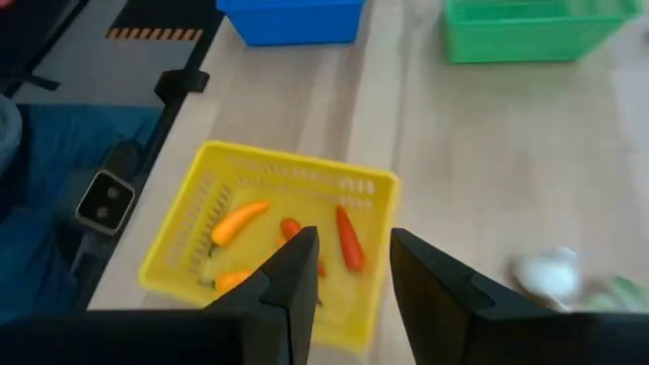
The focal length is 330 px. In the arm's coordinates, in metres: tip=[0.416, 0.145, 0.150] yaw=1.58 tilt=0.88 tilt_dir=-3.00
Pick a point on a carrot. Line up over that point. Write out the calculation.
Carrot: pixel (237, 219)
Where the gripper would land: (368, 294)
Gap right in the picture ≈ -0.102 m
Gap up in the picture ≈ 0.067 m
Picture right, in the arm's axes = (cos(yaw), sin(yaw)) = (cos(1.58), sin(1.58)) = (-0.009, 1.000)
Picture up, in the arm's axes = (-sin(yaw), cos(yaw)) = (-1.000, -0.009)
Move = gap right · picture right + gap up · picture up = -0.102 · (-0.009, 1.000) + 0.067 · (-1.000, -0.009) = (-0.066, -0.103) m
New position = tip + move = (0.416, 0.145) + (-0.066, -0.103) = (0.350, 0.042) m
Length of the move = √((-0.066)² + (-0.103)²) = 0.122 m
Lined up before moving (within 0.02 m)? 0.122 ≥ 0.02, so no
